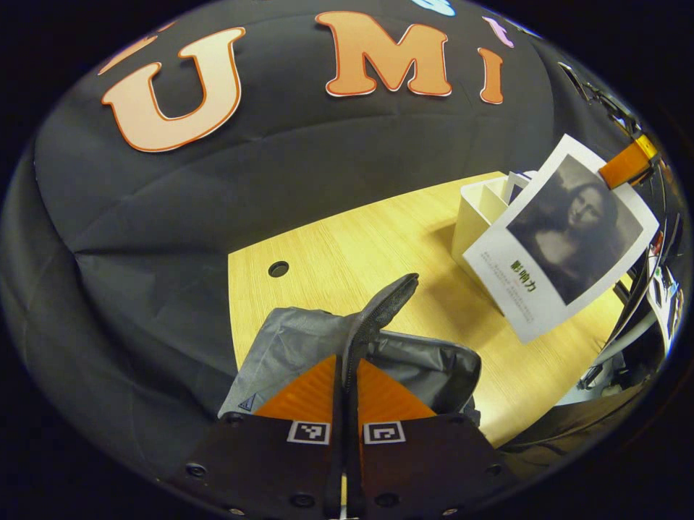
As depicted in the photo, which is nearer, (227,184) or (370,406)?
(370,406)

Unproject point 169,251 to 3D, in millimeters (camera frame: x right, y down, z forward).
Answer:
(-546, -34, 562)

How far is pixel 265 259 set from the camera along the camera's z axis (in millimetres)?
656

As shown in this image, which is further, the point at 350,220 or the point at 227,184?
the point at 350,220

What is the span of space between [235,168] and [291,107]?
0.22 m

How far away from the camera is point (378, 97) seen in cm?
47.6

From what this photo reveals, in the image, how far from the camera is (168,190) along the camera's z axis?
0.44 metres

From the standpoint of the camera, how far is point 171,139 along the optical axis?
348 millimetres

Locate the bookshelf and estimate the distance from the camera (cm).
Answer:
[476,216], 40.8 cm

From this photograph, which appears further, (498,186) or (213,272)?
(213,272)

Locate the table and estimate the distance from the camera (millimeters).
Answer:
[342, 253], 632 millimeters

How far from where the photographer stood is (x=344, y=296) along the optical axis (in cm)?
52.8

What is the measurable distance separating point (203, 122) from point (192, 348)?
0.75 meters

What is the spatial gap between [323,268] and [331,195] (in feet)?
0.88

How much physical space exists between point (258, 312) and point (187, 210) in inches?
14.68

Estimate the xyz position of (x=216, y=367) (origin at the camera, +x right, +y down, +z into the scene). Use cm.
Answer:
(-41.2, 38.5, 57.7)

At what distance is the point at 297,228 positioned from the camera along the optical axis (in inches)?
28.91

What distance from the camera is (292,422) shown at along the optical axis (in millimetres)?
62

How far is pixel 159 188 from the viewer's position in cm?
42.0

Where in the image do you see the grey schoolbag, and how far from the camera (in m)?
(429, 364), 0.364 m
